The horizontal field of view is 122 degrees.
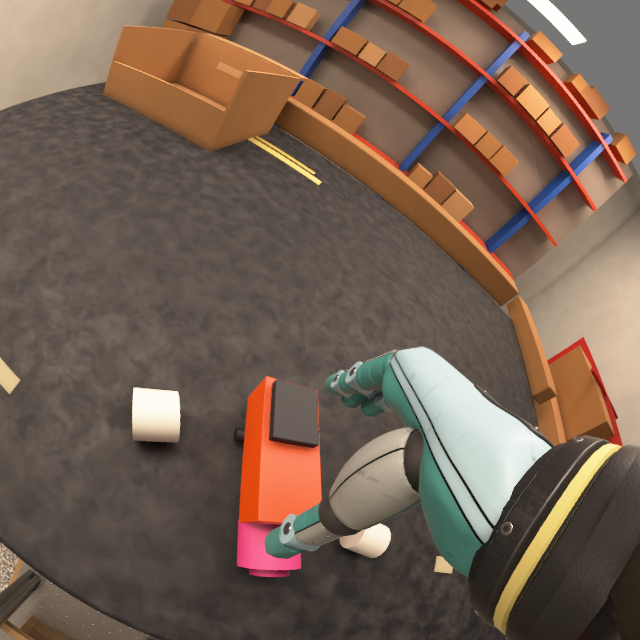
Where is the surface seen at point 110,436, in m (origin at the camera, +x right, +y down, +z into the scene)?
(-0.308, 0.171, 0.342)

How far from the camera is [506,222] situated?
8.357 feet

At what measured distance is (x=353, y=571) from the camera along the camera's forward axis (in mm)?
404

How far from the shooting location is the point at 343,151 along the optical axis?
4.557 feet

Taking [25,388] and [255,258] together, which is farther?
[255,258]

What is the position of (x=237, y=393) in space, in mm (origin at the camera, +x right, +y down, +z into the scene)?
(-145, 129, 503)

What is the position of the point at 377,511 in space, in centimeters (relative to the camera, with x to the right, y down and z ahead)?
(2.0, 6.6, 8.8)

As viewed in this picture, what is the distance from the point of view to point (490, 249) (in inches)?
103.00

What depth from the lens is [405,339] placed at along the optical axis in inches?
34.39

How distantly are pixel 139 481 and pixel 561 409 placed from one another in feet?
6.965

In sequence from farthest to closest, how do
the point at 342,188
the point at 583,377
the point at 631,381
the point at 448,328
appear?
the point at 631,381 → the point at 583,377 → the point at 342,188 → the point at 448,328

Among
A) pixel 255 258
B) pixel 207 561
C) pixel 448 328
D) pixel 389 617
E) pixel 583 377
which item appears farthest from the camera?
pixel 583 377

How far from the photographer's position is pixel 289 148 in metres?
1.258

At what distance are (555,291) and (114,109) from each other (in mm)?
4757

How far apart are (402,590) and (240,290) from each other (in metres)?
0.733

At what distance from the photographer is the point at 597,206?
201.1 centimetres

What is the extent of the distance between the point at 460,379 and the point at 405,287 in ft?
3.281

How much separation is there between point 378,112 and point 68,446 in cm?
299.8

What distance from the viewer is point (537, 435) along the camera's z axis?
0.065 metres

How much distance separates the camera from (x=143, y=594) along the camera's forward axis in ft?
0.762

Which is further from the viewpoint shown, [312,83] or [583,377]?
[312,83]

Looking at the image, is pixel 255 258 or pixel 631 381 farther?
pixel 631 381

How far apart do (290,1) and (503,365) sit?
309.6 cm
